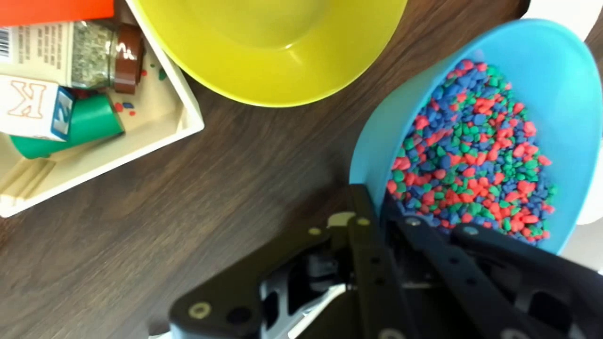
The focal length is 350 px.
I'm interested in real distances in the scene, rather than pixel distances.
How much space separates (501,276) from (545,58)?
0.154m

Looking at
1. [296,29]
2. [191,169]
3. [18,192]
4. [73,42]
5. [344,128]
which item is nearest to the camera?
[73,42]

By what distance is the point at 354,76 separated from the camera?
238mm

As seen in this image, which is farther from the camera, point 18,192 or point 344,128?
point 344,128

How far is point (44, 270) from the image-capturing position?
29.9 cm

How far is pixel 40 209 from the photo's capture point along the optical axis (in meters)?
0.276

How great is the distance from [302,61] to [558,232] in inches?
8.43

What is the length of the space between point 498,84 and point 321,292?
0.179 meters

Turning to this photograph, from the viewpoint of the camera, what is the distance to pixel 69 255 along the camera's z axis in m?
0.300

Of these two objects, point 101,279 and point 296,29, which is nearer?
point 296,29

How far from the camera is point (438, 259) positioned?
0.318 feet

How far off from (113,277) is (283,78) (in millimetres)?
243

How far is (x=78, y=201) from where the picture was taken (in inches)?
11.15

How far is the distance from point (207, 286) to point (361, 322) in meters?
0.042

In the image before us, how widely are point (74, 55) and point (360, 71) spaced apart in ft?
0.575

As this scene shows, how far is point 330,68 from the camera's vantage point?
25.5 cm

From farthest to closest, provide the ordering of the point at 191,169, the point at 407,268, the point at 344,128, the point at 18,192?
the point at 344,128 → the point at 191,169 → the point at 18,192 → the point at 407,268

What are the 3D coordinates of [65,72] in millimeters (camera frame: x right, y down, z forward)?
(-138, -57, 200)

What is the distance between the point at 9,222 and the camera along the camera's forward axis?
273mm

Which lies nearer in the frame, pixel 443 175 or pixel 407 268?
pixel 407 268

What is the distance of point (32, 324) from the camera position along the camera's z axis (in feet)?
1.038

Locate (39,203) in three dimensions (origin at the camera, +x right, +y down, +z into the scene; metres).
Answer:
(-0.210, 0.026, 0.274)

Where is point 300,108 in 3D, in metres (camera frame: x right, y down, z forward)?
(-0.003, -0.057, 0.311)
